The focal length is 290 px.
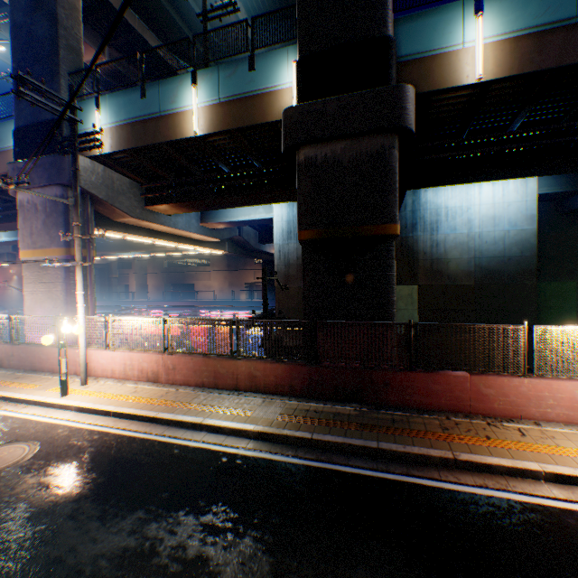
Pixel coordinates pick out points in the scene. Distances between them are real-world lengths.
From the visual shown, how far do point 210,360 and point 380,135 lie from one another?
882 centimetres

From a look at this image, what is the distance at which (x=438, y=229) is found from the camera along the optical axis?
677 inches

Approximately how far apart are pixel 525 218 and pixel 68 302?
23698 millimetres

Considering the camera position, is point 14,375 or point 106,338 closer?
point 106,338

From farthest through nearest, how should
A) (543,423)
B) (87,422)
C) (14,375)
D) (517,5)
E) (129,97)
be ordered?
(129,97) → (14,375) → (517,5) → (87,422) → (543,423)

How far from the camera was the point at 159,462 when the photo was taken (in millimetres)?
5832

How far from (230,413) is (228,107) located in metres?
11.0

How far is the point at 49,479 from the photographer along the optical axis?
5414 mm

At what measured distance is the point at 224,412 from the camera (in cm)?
755

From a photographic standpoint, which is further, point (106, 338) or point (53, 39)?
point (53, 39)

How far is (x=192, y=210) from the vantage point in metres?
17.8

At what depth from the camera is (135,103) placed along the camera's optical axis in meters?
12.5

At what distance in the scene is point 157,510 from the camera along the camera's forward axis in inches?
181

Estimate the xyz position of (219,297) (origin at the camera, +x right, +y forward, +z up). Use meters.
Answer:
(-14.15, 58.44, -1.73)

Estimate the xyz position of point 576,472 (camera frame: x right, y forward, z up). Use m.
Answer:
(4.95, 4.97, -3.16)

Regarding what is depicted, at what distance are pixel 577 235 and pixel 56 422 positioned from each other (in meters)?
25.9

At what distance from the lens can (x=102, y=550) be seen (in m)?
3.94

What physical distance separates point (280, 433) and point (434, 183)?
1299 centimetres

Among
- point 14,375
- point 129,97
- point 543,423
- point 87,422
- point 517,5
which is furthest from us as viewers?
point 129,97

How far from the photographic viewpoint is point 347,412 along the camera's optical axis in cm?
742

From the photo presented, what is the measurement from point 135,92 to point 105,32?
780 inches

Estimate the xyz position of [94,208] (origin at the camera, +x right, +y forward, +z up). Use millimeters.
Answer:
(-9586, 14234, 3981)

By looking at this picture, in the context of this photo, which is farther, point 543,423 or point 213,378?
point 213,378
